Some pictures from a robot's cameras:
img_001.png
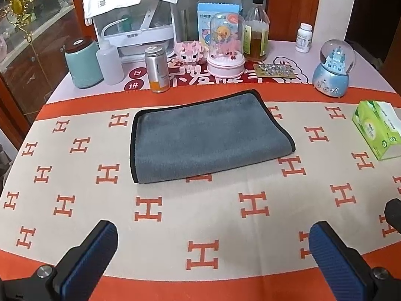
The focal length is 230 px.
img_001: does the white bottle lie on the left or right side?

right

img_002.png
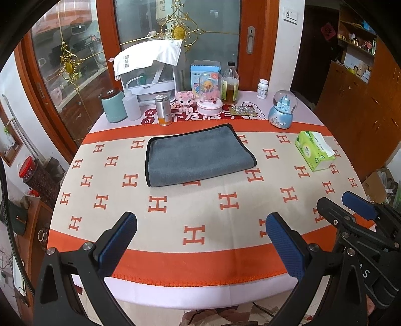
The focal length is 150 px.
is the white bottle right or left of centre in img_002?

right

